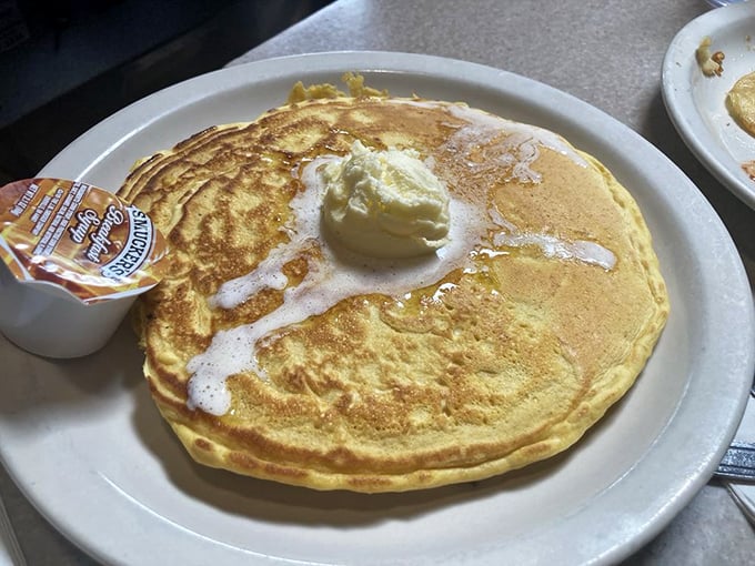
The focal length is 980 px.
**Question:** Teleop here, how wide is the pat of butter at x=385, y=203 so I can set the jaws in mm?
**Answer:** 49 mm

